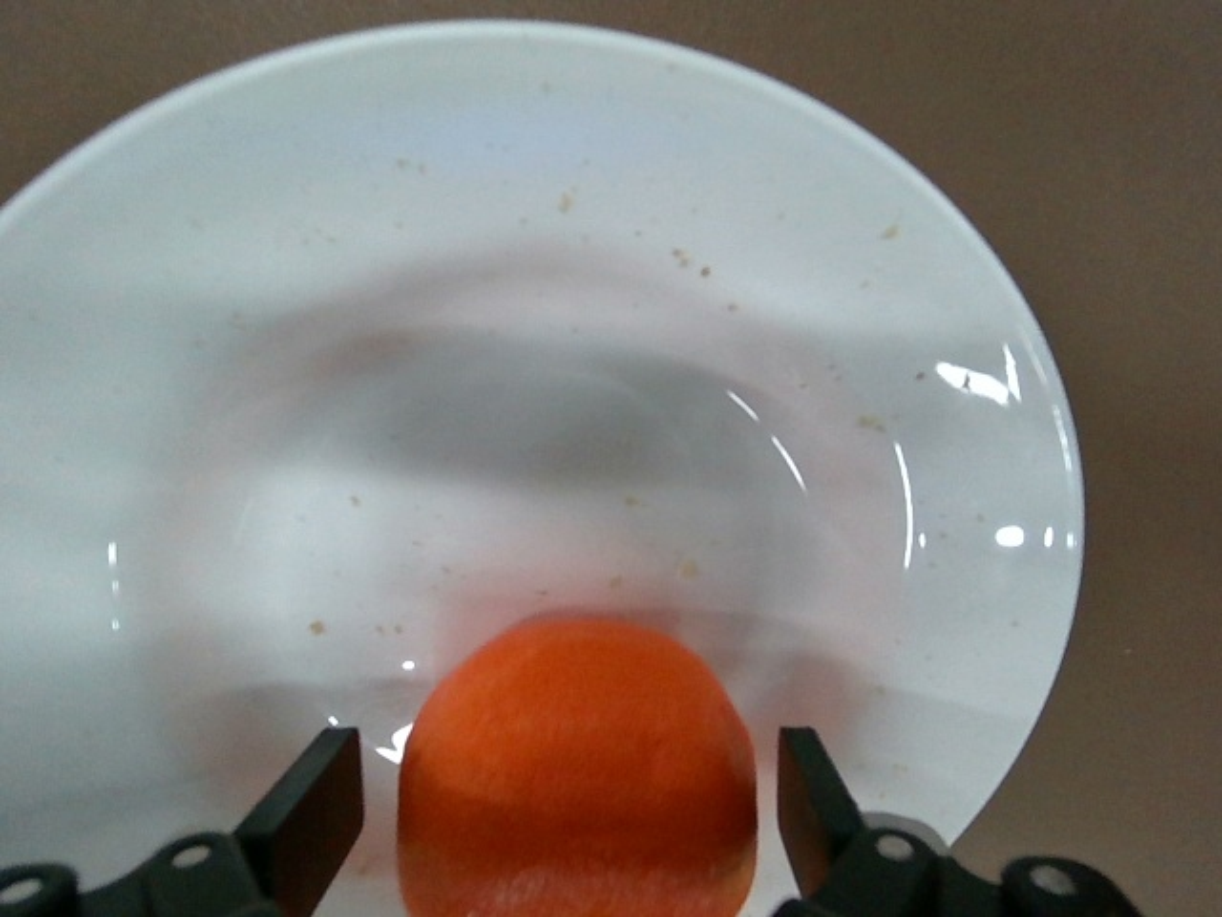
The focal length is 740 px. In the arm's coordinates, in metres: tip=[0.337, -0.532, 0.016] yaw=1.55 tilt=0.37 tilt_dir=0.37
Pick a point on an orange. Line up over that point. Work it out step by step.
Orange: pixel (579, 772)
Where the gripper would land: (562, 685)
Gap right in the picture ≈ 0.000 m
Gap up in the picture ≈ 0.022 m, after correcting for the viewing angle (in raw pixels, the point is below the landing spot)
Picture right, in the arm's axes = (cos(yaw), sin(yaw)) = (cos(1.55), sin(1.55)) = (0.021, 1.000)
Picture up, in the arm's axes = (-sin(yaw), cos(yaw)) = (-1.000, 0.021)
Move = gap right · picture right + gap up · picture up = 0.000 · (0.021, 1.000) + 0.022 · (-1.000, 0.021) = (-0.022, 0.000) m
New position = tip + move = (0.337, -0.532) + (-0.022, 0.000) = (0.315, -0.532) m
Distance to move = √((-0.022)² + 0.000²) = 0.022 m
Lined up before the move (within 0.02 m)? 0.022 ≥ 0.02, so no
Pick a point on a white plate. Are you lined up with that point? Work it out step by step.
White plate: pixel (413, 339)
Where the gripper would land: (562, 685)
Gap right in the picture ≈ -0.025 m
Gap up in the picture ≈ 0.089 m
Picture right, in the arm's axes = (cos(yaw), sin(yaw)) = (cos(1.55), sin(1.55)) = (0.021, 1.000)
Picture up, in the arm's axes = (-sin(yaw), cos(yaw)) = (-1.000, 0.021)
Move = gap right · picture right + gap up · picture up = -0.025 · (0.021, 1.000) + 0.089 · (-1.000, 0.021) = (-0.090, -0.023) m
New position = tip + move = (0.337, -0.532) + (-0.090, -0.023) = (0.247, -0.555) m
Distance to move = √((-0.090)² + (-0.023)²) = 0.093 m
Lined up (within 0.02 m)? 0.093 ≥ 0.02, so no
